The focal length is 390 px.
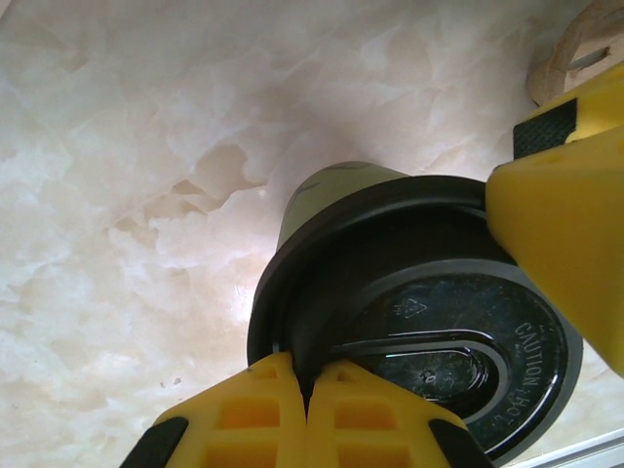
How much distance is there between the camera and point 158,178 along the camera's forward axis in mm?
187

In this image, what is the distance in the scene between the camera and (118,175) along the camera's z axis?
7.29 inches

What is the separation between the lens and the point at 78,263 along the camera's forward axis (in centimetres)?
20.0

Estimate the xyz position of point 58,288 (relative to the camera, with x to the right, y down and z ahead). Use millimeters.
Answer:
(-133, 27, 204)

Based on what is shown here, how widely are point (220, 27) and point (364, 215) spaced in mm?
129

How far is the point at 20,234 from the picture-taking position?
0.630ft

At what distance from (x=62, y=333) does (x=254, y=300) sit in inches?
7.01

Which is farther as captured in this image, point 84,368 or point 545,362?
point 84,368

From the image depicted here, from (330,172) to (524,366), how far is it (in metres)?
0.11

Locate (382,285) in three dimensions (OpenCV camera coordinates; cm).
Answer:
(1.5, 0.9, 7.6)

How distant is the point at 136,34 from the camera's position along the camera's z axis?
16.4cm

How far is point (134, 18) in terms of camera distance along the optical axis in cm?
16.2

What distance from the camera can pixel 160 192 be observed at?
19.0cm

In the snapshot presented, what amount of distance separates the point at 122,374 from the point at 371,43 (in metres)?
0.23

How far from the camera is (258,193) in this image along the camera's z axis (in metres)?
0.19

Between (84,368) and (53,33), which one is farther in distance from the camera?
(84,368)

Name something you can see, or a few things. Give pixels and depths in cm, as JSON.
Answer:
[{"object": "glossy black lid", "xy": [429, 322], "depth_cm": 8.7}]

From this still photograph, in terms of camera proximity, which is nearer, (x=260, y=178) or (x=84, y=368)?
(x=260, y=178)
